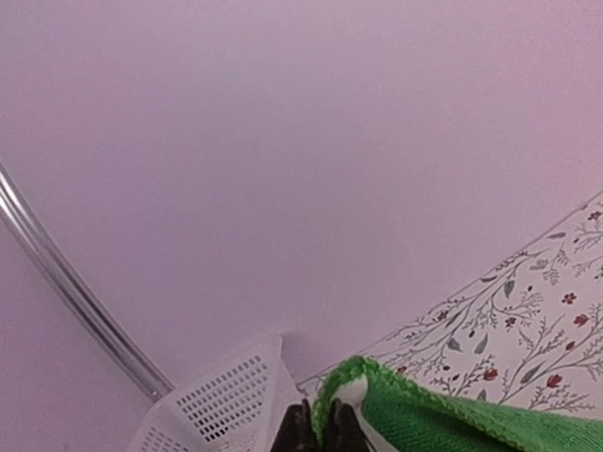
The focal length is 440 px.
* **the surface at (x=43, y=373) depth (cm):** 48.1
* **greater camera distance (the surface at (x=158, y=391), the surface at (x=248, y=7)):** surface at (x=158, y=391)
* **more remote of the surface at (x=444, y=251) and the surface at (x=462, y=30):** surface at (x=444, y=251)
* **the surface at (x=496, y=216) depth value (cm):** 52.7
